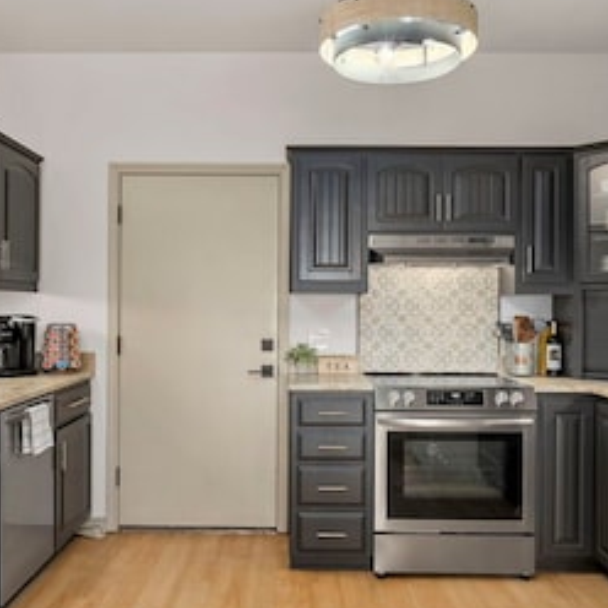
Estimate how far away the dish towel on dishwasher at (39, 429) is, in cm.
314.1
